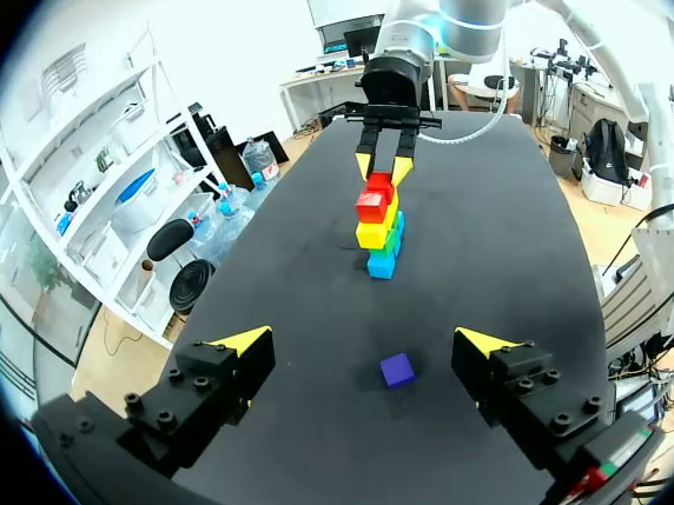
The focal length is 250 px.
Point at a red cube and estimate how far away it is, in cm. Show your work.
Pixel: (371, 200)
Edges: (371, 191), (371, 223)
Apparent span = 223 - 191 = 32 px
Real span: about 3.9 cm
Depth = focal length * real span / apparent span = 250 * 3.9 / 32 = 30.5 cm
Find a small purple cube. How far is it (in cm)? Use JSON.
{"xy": [395, 367], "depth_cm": 24.1}
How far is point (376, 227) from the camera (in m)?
0.304
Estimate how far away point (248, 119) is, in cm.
222.9
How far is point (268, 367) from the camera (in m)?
0.094
